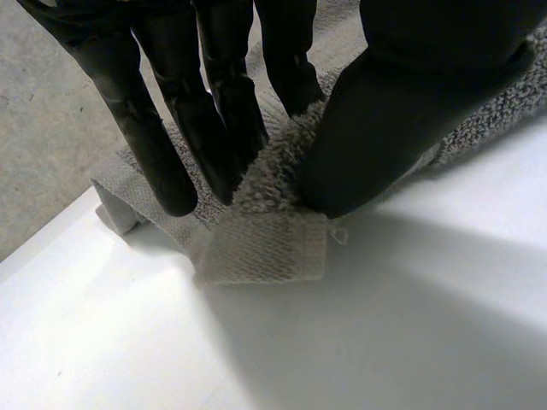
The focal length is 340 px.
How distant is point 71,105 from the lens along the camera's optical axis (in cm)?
52.9

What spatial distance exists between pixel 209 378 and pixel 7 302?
0.973 ft

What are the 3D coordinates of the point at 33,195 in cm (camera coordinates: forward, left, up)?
(53.0, 38.4, 2.0)

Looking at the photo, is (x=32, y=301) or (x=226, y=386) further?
(x=32, y=301)

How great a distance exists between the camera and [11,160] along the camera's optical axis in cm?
50.6

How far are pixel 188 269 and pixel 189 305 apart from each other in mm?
27

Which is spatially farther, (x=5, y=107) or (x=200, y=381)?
(x=5, y=107)

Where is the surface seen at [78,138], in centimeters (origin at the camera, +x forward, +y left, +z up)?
(54.4, 32.0, 11.3)

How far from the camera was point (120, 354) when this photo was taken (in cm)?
16.3

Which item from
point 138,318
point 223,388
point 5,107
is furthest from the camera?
point 5,107

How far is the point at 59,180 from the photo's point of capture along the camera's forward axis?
0.54 metres

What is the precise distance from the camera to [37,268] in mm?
342

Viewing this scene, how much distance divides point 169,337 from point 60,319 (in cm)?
12.0

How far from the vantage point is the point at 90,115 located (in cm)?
54.6

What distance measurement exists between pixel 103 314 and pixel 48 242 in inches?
12.30

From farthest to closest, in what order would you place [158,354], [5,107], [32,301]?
[5,107] > [32,301] > [158,354]

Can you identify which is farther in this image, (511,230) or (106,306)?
(106,306)

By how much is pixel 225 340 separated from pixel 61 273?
0.724 feet

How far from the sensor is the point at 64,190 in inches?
21.65

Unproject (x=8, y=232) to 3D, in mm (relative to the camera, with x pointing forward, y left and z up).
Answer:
(524, 418, -39)

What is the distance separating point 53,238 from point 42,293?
0.19 meters

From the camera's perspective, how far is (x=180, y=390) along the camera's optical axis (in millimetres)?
131

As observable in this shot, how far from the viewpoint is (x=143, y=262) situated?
219 mm
